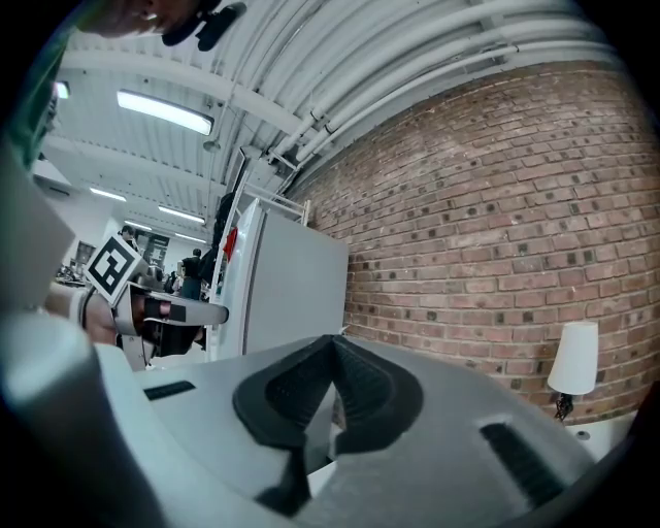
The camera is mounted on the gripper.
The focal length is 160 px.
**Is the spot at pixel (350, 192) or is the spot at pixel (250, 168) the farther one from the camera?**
The spot at pixel (250, 168)

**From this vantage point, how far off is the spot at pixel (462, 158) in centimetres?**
53.7 cm

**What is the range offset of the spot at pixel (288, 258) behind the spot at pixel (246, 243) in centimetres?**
11.8 cm

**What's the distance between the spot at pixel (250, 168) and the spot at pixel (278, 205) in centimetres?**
107.5 cm

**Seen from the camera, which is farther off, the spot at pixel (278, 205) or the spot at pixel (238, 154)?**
The spot at pixel (238, 154)

